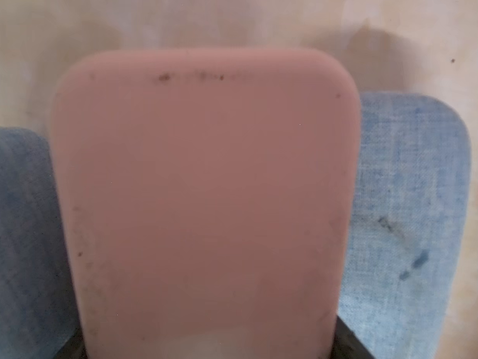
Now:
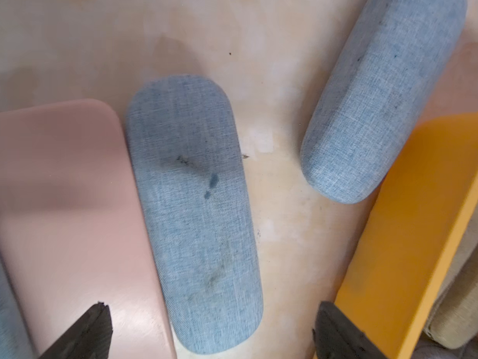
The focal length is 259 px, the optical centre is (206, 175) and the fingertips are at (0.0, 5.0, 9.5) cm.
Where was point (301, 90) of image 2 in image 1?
out of view
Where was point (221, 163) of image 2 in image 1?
[440, 238]
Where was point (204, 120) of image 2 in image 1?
[434, 172]
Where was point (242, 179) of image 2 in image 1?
[456, 261]
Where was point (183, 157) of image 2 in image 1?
[388, 219]
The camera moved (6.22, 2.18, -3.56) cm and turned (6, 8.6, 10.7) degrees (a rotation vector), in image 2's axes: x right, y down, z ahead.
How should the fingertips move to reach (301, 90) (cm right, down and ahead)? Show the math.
In image 1: out of view, so can't triangulate
Depth ≈ 17.9 cm
Right of the camera ≈ 6.6 cm
Down from the camera ≈ -5.5 cm
From the fingertips = (right, down, depth) - fingertips = (6.6, -5.5, 17.9) - (0.0, 5.0, 9.5) = (6.6, -10.5, 8.4) cm
Between the fingers? no
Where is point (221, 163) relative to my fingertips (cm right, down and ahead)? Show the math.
In image 1: (440, 238)
Lens distortion: small
Without the rotation = (440, 238) rotated by (-6, -8.6, -10.7) degrees = (390, 221)
Shift in x = 390 - 221 = 169 px
Pixels from centre = 390 - 206 = 184 px
Depth = (focal length * move right - pixels from centre * move ahead) / shift = (259 * 6.22 - 184 * (-3.56)) / 169 = (1610.98 - (-655.04)) / 169 = 2266.02 / 169 = 13.4 cm
Right of the camera = (x - centre x) * depth / focal length = (221 - 206) * 13.4 / 259 = 0.8 cm
Down from the camera = (y - centre y) * depth / focal length = (163 - 175) * 13.4 / 259 = -0.6 cm
From the fingertips = (right, down, depth) - fingertips = (0.8, -0.6, 13.4) - (0.0, 5.0, 9.5) = (0.8, -5.6, 3.9) cm
Between the fingers? no
